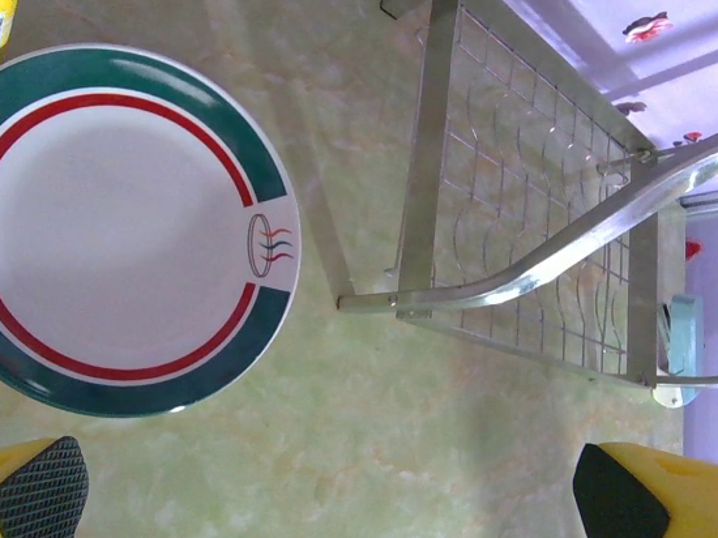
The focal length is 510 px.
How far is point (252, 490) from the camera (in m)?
0.325
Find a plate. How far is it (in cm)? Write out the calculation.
Pixel: (106, 212)
Edges: (106, 46), (106, 415)
Apparent span = 415 - 46 = 369 px
Actual span ≈ 19.3 cm
Depth = focal length · actual span / apparent span = 510 · 19.3 / 369 = 26.7 cm
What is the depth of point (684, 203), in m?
0.870
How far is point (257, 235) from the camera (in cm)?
33.1
